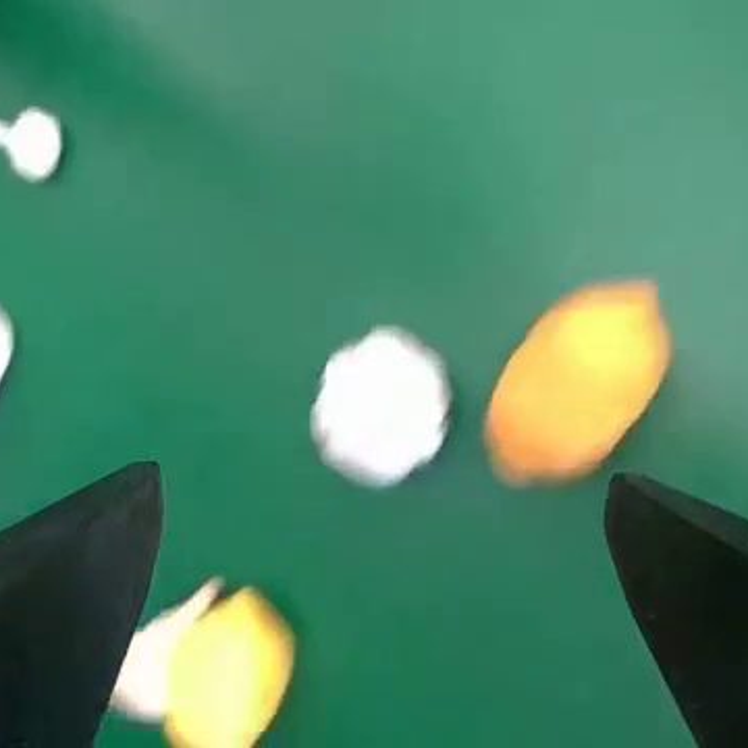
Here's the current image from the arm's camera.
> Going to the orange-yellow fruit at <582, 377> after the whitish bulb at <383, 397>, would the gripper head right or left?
right
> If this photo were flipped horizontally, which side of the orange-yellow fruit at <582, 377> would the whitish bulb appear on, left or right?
right
